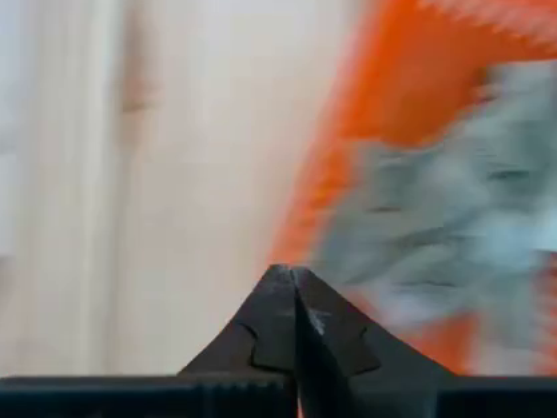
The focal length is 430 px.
Distance from camera to pixel 305,31: does it exceed 12 centimetres? Return a boolean.
true
is pixel 446,265 closer than 30 centimetres to the camera
Return a boolean.
true
How far off is pixel 297,51 from whoever took this picture?
Looking through the camera, pixel 297,51 is about 17.1 centimetres away.
the camera and pixel 432,120 less than 40 centimetres apart? Return a boolean.
true
Please estimate how far pixel 179,150 lies from pixel 297,51.
The straight-line distance between pixel 179,150 and pixel 297,51 is 6.1 centimetres.
Pixel 283,34 to pixel 432,120, how far?
The vector from pixel 283,34 to pixel 432,120 has a length of 6.6 centimetres.
How far does pixel 550,233 lie from the point of view of this shot?
The camera is separated from pixel 550,233 by 14.9 centimetres.
